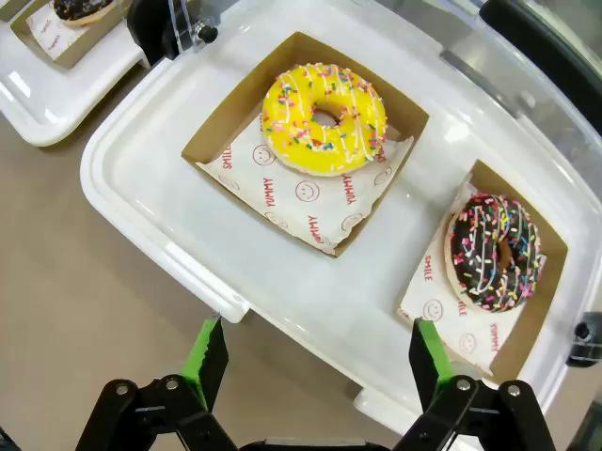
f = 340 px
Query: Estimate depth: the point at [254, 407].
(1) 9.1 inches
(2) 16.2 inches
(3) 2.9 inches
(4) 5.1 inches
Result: (1)
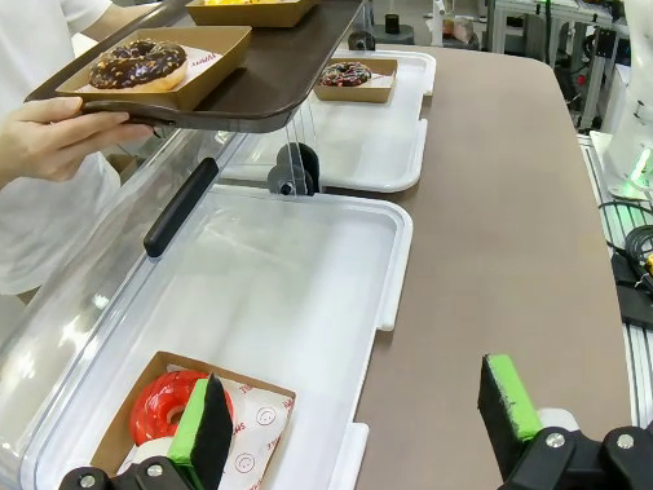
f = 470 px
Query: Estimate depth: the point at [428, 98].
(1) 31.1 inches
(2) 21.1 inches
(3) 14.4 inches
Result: (1)
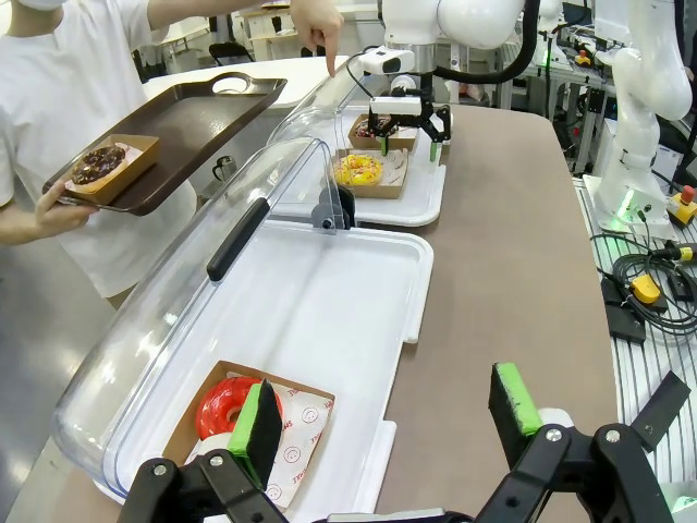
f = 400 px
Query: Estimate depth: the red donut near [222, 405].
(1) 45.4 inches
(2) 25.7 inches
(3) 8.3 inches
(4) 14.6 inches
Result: (4)
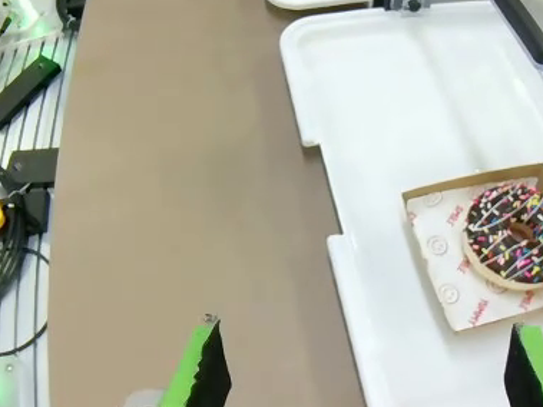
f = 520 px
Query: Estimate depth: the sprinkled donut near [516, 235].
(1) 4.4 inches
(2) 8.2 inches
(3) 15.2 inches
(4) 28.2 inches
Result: (3)
